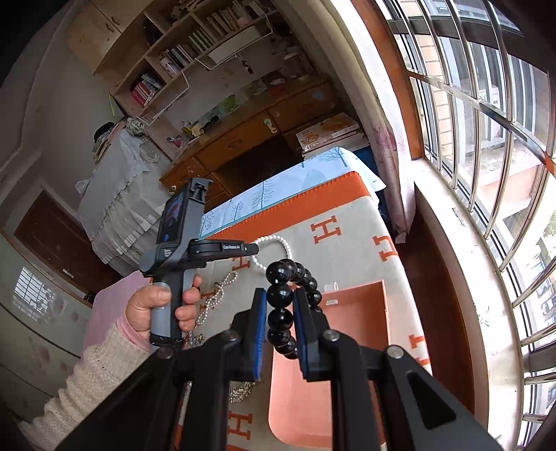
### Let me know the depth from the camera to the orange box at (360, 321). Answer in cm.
22.7

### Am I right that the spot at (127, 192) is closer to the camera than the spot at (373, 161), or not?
No

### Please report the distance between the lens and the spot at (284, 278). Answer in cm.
12.5

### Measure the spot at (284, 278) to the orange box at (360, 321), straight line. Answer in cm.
15.8

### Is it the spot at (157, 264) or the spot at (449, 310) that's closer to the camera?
spot at (157, 264)

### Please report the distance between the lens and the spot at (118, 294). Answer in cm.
105.4

